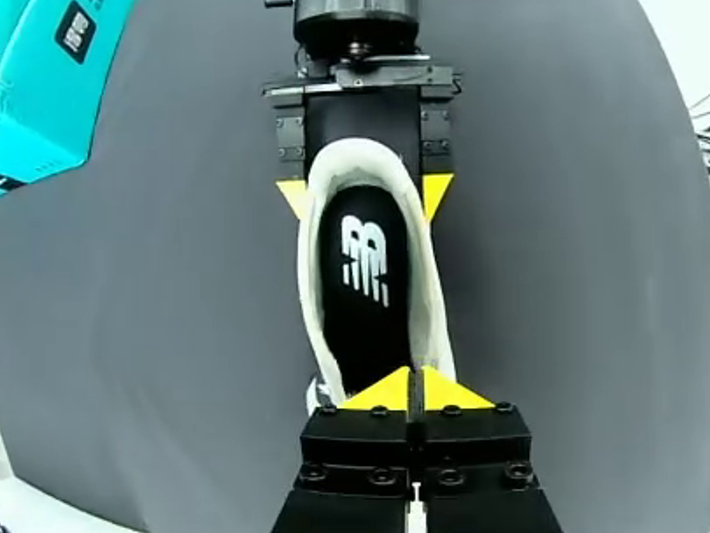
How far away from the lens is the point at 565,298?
0.270 meters

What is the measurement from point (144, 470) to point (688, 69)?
86.22 inches

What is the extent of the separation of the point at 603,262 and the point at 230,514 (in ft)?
1.353

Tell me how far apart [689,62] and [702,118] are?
1.186ft

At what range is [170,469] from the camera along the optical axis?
11.27 inches

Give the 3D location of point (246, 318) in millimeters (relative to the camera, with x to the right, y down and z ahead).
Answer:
(-89, 43, 290)

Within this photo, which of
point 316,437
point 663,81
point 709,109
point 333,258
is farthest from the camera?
point 709,109

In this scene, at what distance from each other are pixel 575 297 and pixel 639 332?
0.081 metres

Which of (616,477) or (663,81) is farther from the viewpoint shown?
(663,81)

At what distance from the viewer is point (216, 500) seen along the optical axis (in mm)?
281

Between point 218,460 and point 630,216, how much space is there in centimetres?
43.4

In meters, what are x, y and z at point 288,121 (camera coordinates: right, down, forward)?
(-0.047, -0.095, 0.234)

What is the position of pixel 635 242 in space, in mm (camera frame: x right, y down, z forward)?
(253, -16, 267)

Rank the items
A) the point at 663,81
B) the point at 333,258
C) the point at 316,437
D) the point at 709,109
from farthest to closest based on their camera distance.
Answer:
the point at 709,109 > the point at 663,81 > the point at 333,258 > the point at 316,437

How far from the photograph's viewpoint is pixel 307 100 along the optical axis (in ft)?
0.774

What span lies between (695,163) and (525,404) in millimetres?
321

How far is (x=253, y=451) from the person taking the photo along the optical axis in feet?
0.925

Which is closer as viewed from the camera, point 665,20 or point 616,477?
point 616,477

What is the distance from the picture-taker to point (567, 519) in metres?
0.252

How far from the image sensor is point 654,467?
0.246 metres

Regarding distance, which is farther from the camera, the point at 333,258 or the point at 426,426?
the point at 333,258

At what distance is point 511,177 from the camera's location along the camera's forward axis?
11.09 inches

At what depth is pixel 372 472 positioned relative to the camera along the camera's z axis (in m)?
0.074
